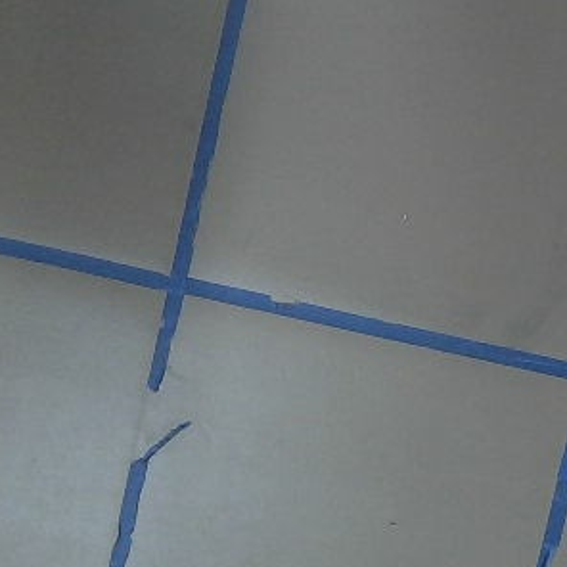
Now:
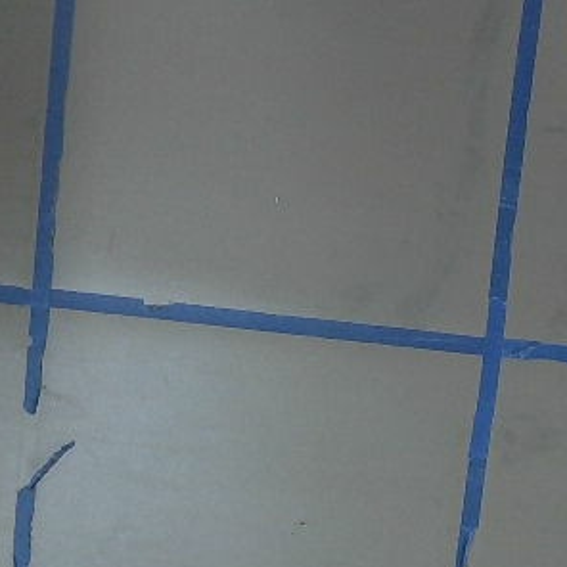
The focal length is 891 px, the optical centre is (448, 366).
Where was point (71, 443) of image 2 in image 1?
[187, 423]
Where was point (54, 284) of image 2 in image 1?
[191, 273]
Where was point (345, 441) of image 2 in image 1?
[442, 449]
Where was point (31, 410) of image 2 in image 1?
[154, 388]
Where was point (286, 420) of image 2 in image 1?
[389, 423]
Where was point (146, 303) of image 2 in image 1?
[273, 300]
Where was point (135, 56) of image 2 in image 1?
[291, 72]
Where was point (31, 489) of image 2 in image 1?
[144, 462]
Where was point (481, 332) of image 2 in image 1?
out of view
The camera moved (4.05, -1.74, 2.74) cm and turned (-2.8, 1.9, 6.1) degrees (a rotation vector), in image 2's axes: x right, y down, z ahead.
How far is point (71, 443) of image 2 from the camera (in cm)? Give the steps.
Same point in image 1: (187, 423)
Lens distortion: small
Corrected for the turn = (187, 423) rotated by (2.8, -1.9, -6.1) degrees = (161, 409)
Disparity in x = 161 − 71 = 90 px
Pixels from centre = 161 − 448 = -287 px
Depth = (focal length × move right − pixels from centre × move ahead) / disparity = (891 × 4.05 − (-287) × 2.74) / 90 = (3608.55 − (-786.38)) / 90 = 4394.93 / 90 = 48.8 cm
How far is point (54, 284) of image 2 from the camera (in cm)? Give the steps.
Same point in image 1: (191, 273)
Lens distortion: small
Corrected for the turn = (191, 273) rotated by (2.8, -1.9, -6.1) degrees = (146, 258)
Disparity in x = 146 − 54 = 92 px
Pixels from centre = 146 − 448 = -302 px
Depth = (focal length × move right − pixels from centre × move ahead) / disparity = (891 × 4.05 − (-302) × 2.74) / 92 = (3608.55 − (-827.48)) / 92 = 4436.03 / 92 = 48.2 cm
